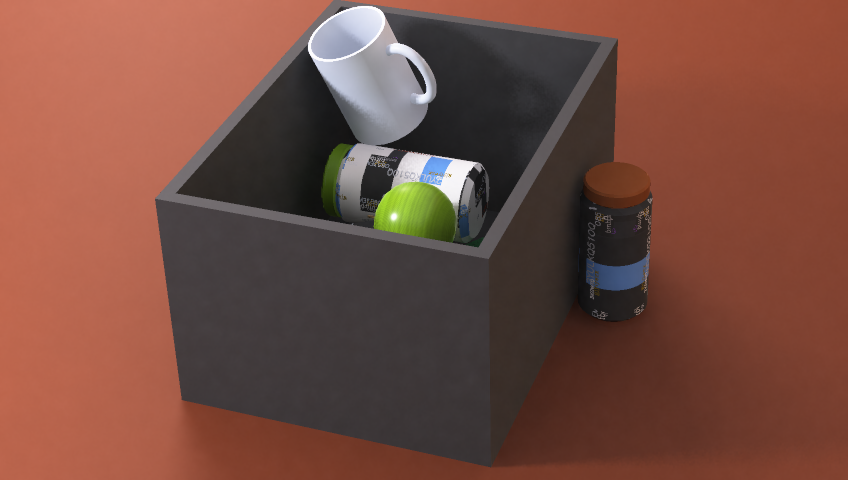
<question>Estimate the distance from the camera to the jar at (614, 241). Give it in metres. Roughly is fine.</question>
<answer>1.7 m</answer>
<question>Which is closer to the camera if you compare the spot at pixel (144, 323) and the spot at pixel (741, 133)?</question>
<answer>The spot at pixel (144, 323)</answer>
<question>What's the distance to the mug at (371, 75) from the camera position in metres? Roughly is fine.</question>
<answer>1.7 m</answer>
<question>Based on this photo, what's the distance between the mug at (371, 75) and the jar at (614, 241) in metres? Roughly is fine.</question>
<answer>0.3 m</answer>
